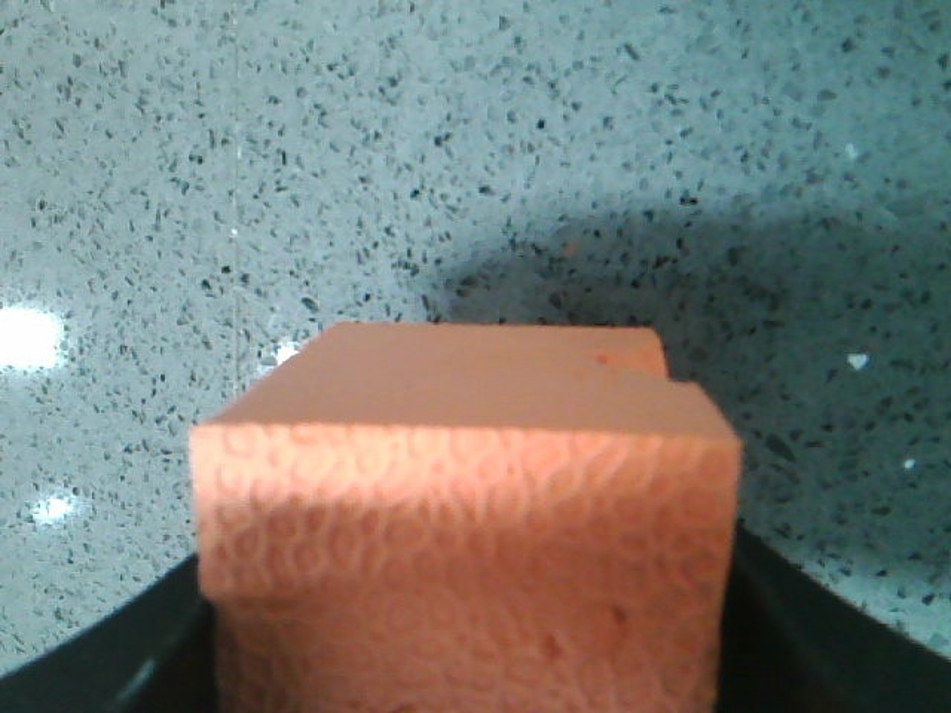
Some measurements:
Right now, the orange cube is 43 millimetres from the gripper tips.
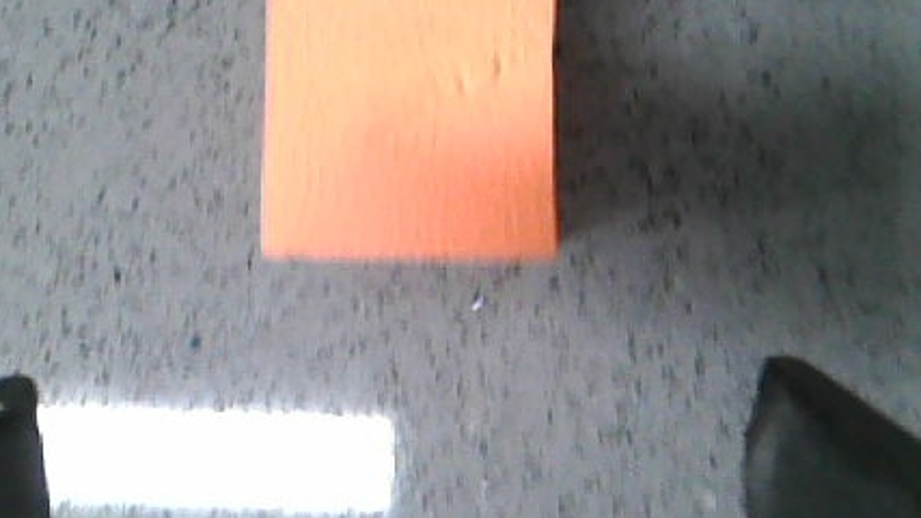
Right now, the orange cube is 105 millimetres from the gripper tips.
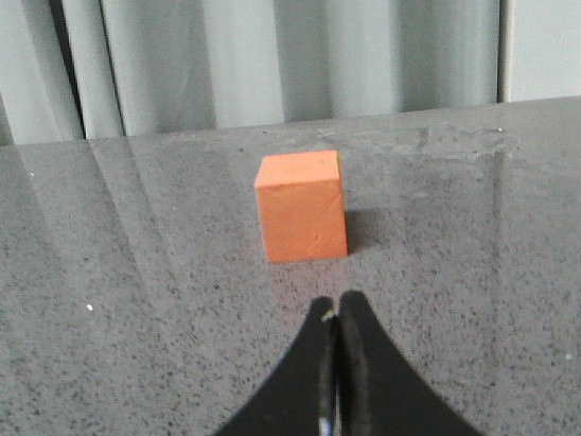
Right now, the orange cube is 248 millimetres from the gripper tips.
